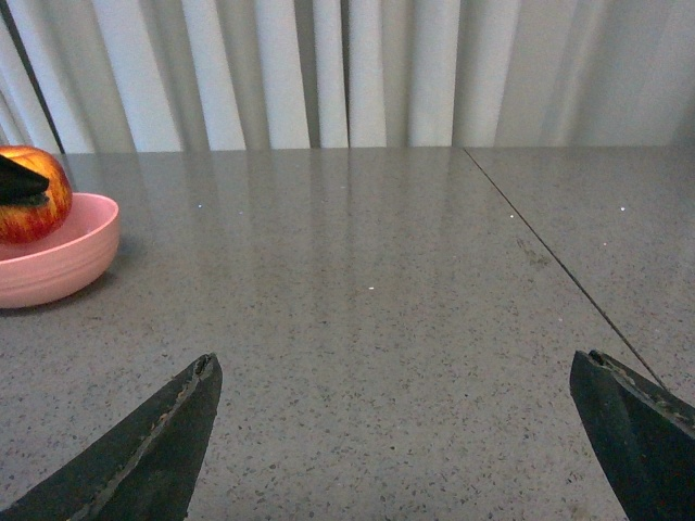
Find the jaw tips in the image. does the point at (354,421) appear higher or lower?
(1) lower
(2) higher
(1)
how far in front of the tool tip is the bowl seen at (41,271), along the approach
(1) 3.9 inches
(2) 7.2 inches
(2)
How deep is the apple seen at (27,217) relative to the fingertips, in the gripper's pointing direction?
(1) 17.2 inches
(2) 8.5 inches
(2)
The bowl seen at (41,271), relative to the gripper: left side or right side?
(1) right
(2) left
(2)
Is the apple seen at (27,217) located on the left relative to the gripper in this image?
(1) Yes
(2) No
(1)
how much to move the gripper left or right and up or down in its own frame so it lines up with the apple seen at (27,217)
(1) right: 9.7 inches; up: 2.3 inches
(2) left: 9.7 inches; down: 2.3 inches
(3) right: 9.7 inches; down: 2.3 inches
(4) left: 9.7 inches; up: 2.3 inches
(2)
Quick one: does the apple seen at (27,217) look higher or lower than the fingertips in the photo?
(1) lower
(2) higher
(2)
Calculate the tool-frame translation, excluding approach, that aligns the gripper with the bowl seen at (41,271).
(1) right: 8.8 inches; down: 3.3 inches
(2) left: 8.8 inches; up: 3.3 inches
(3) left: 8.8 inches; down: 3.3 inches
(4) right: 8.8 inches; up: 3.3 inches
(3)
